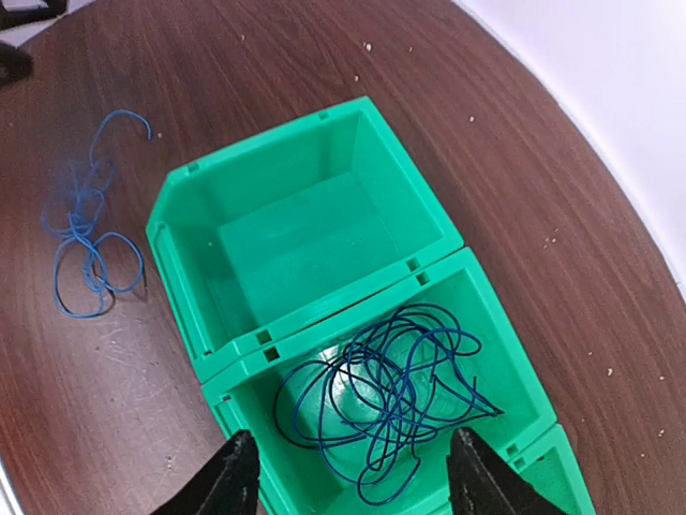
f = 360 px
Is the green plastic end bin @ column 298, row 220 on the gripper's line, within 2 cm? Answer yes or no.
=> no
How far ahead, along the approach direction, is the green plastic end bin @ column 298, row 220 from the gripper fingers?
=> roughly 0.207 m
